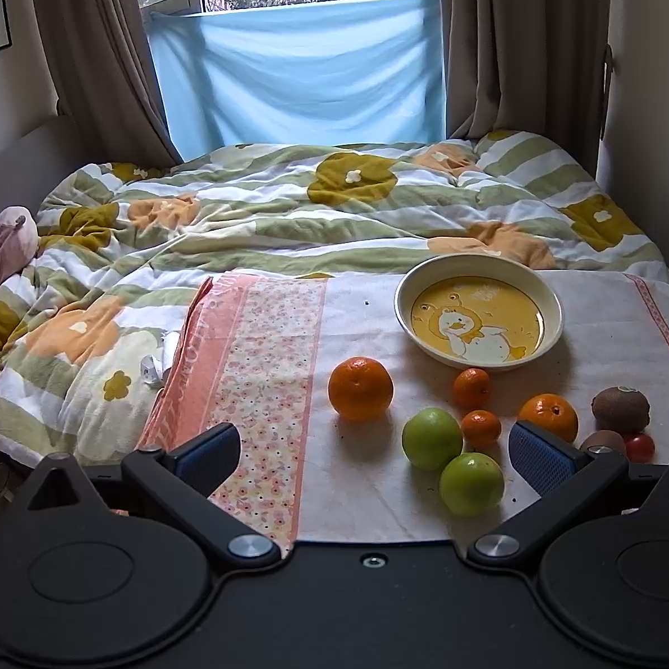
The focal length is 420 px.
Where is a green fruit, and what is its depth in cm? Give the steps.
Pixel: (431, 436)
Endpoints: (408, 458), (455, 419)
Apparent size = √((455 - 408)² + (458 - 419)²) = 61 px
Actual size ≈ 5.2 cm
Distance from the camera = focal length · actual size / apparent size = 420 · 5.2 / 61 = 35.8 cm
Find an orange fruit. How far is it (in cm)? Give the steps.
Pixel: (360, 385)
Endpoints: (328, 388), (393, 388)
Apparent size = 393 - 328 = 65 px
Actual size ≈ 6.1 cm
Distance from the camera = focal length · actual size / apparent size = 420 · 6.1 / 65 = 39.4 cm
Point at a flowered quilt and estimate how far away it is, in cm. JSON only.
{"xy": [45, 365], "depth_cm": 67.4}
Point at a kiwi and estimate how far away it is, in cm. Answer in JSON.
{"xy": [619, 408], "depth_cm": 35.4}
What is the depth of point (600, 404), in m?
0.37
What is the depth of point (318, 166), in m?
1.19
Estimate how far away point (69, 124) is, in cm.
121.6
